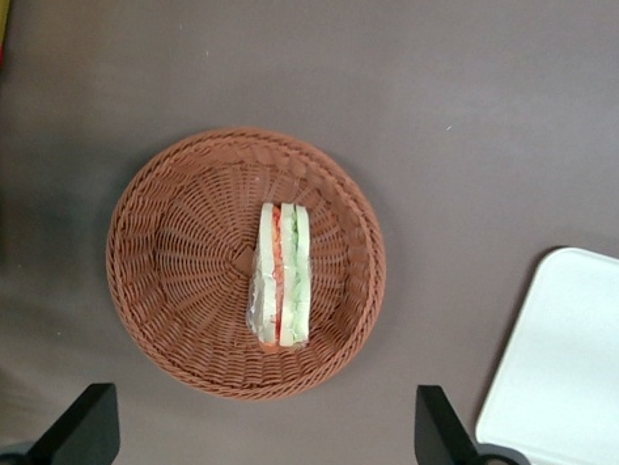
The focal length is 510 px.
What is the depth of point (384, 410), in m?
0.610
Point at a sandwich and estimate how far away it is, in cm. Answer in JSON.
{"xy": [280, 274], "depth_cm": 48.8}
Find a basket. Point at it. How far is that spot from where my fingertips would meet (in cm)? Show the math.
Where the fingertips would meet: at (270, 392), depth ≈ 16.3 cm
Basket: at (174, 261), depth ≈ 57.3 cm
Ahead = object depth − fingertip depth = 57.3 − 16.3 = 41.0 cm
Right of the fingertips ≈ -13.9 cm
Down from the fingertips ≈ -1.7 cm
Distance = √(ahead² + right² + down²) = √(41.0² + (-13.9)² + (-1.7)²) = 43.3 cm
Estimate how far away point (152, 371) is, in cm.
62.0
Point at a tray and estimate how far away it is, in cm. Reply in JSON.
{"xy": [618, 381], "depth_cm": 57.9}
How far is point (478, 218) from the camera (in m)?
0.553
